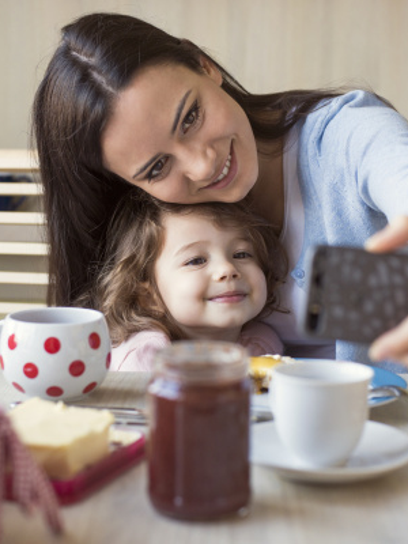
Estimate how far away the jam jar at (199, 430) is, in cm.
58.3
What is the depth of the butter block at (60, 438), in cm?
66.1
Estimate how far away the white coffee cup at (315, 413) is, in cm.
65.4
